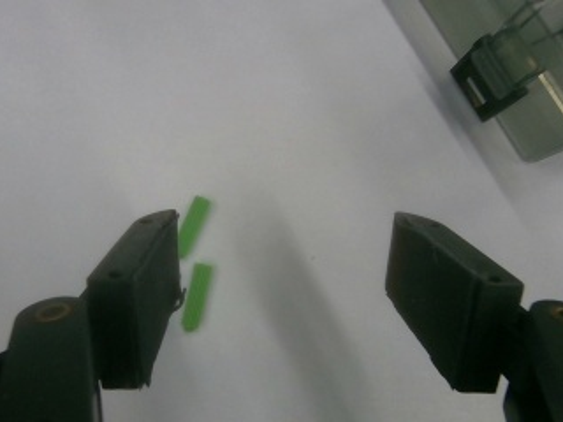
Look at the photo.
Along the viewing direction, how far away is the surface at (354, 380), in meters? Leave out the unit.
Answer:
0.147
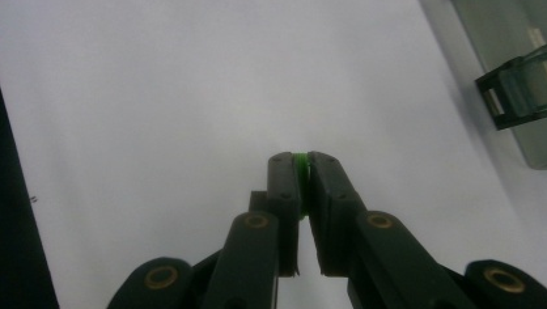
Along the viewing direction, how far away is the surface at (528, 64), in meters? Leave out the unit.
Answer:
0.112
